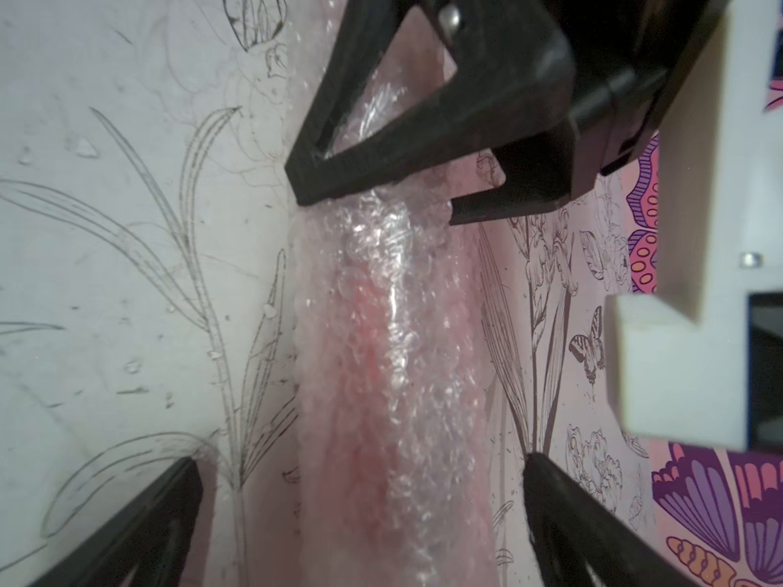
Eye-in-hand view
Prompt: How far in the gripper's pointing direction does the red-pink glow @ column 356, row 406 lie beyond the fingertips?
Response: Roughly 1.3 centimetres.

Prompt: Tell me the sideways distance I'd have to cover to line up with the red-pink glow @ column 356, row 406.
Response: Left: 0.2 centimetres.

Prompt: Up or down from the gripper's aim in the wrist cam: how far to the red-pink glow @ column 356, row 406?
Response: Up: 1.2 centimetres.

